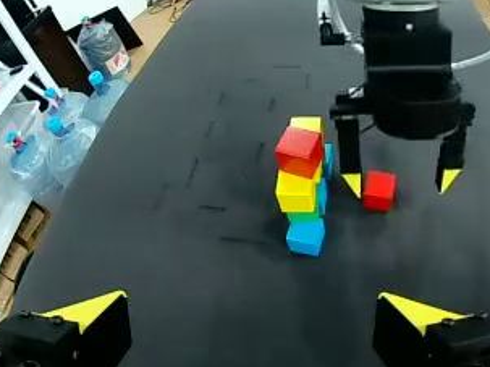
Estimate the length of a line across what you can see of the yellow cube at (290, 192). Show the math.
Real size ≈ 3.4 cm
Opposite edges: (275, 192), (316, 192)
Apparent size = 316 - 275 = 41 px
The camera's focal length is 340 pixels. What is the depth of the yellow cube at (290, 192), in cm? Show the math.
Distance = focal length × real size / apparent size = 340 × 3.4 / 41 = 28.2 cm
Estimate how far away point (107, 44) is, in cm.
192.9
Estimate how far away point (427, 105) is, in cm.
20.1
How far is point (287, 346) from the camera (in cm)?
28.9
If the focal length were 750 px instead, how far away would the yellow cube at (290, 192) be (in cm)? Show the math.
Distance = focal length × real size / apparent size = 750 × 3.4 / 41 = 62.2 cm
